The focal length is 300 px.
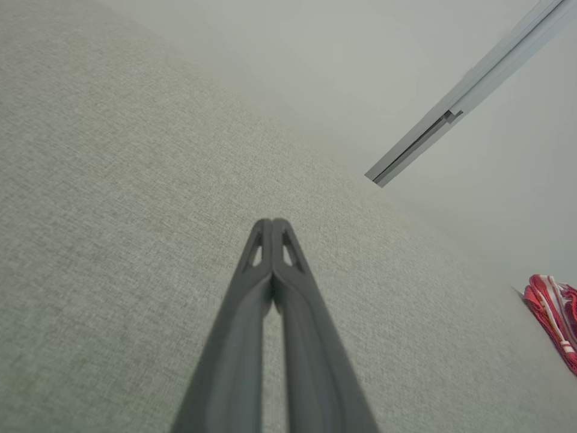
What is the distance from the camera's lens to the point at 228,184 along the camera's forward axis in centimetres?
24.1

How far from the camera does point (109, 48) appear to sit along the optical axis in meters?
0.282

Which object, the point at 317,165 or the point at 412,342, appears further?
the point at 317,165

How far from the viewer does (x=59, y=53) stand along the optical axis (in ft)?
0.767

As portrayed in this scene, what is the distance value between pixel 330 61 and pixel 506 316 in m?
0.560

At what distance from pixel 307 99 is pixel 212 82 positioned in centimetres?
36.6

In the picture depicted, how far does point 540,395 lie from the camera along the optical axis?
31.3 centimetres

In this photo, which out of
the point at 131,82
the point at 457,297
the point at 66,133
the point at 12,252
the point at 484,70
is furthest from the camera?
the point at 484,70

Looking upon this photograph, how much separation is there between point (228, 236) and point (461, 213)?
773mm

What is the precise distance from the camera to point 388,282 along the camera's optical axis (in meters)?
0.278

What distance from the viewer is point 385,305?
254 mm

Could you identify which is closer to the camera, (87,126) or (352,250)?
(87,126)

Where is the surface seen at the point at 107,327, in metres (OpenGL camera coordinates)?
(-0.086, -0.053, -0.138)

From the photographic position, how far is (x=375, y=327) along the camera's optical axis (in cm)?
23.2

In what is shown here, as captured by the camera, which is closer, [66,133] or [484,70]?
[66,133]

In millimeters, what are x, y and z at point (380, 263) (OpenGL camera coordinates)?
(89, -45, -291)

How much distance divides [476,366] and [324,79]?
592mm

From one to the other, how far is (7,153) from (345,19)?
62.1 centimetres

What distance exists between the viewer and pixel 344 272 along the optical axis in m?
0.251

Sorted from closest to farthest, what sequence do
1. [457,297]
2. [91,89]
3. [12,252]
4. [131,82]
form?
1. [12,252]
2. [91,89]
3. [131,82]
4. [457,297]

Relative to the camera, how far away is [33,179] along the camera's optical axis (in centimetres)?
15.6

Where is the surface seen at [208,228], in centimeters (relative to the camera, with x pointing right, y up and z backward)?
(-5.5, -0.8, -20.2)

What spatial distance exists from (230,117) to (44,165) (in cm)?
19.1
